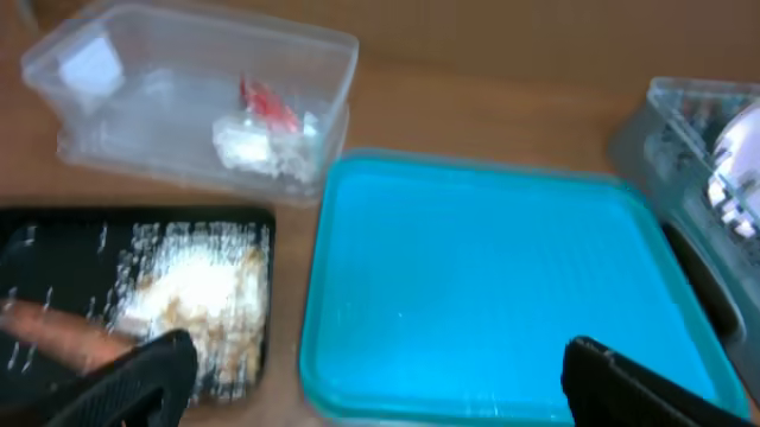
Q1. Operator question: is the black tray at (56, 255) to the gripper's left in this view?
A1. yes

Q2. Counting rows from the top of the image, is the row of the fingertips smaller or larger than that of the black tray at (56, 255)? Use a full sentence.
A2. The row number is larger for the fingertips.

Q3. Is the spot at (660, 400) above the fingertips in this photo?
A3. No.

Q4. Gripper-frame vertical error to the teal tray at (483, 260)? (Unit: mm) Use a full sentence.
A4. The gripper's vertical error to the teal tray at (483, 260), expressed in its own frame, is 162mm down.

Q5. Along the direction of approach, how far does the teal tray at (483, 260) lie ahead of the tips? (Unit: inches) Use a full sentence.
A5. Counting only the direction the gripper points, the teal tray at (483, 260) is ahead of the jaw tips by 11.5in.

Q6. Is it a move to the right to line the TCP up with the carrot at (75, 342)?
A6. no

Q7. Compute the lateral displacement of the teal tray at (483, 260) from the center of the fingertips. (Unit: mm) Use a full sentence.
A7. The lateral shift required before the jaws line up with the teal tray at (483, 260) is 114mm to the right.

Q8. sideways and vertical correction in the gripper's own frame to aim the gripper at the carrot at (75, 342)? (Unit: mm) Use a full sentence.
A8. To center the carrot at (75, 342) on the tool axis, the gripper moves 258mm to the left and 166mm down.

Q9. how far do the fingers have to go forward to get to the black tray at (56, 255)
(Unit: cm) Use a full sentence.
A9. The approach-axis offset between the TCP and the black tray at (56, 255) is 24.4cm.

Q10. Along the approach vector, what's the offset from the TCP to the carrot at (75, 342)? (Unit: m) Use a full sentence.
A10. The carrot at (75, 342) lies ahead of the gripper tips, along the gripper axis, by 0.171m.

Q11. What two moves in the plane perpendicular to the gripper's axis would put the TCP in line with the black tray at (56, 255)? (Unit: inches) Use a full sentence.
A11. Aligning the claw with the black tray at (56, 255) in the gripper's frame takes 12.4in to the left and 5.0in down.

